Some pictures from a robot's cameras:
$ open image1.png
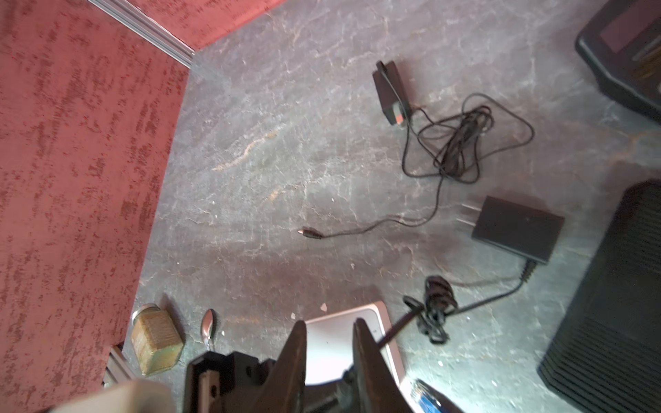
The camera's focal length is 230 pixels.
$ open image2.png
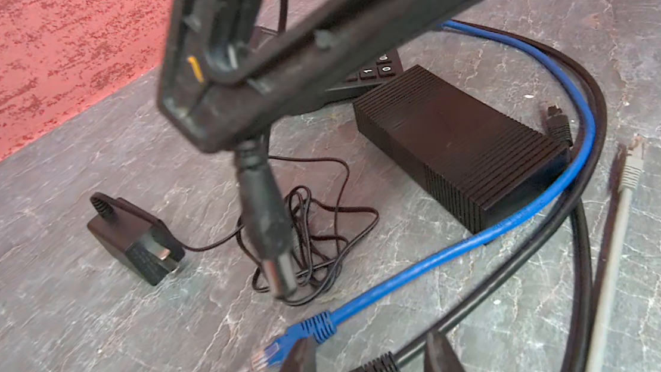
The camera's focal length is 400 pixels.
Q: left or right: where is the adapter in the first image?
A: Right
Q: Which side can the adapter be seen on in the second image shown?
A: Left
